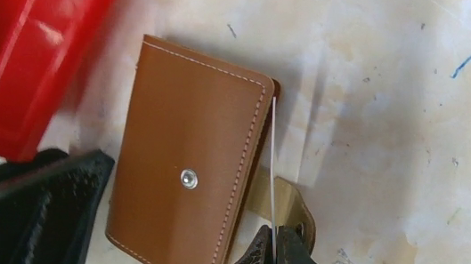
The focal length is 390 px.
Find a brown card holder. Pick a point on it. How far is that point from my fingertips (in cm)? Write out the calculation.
Where the fingertips would meet: at (279, 232), depth: about 14.9 cm
Brown card holder: at (198, 118), depth: about 16.3 cm
Forward = object depth - fingertip depth = 16.3 - 14.9 = 1.4 cm
Right of the fingertips: about -3.4 cm
Down from the fingertips: about -4.6 cm
Total distance = sqrt(forward^2 + right^2 + down^2) = sqrt(1.4^2 + (-3.4)^2 + (-4.6)^2) = 5.9 cm
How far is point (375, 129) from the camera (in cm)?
16.1
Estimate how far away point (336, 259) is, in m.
0.176
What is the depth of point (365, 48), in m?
0.157
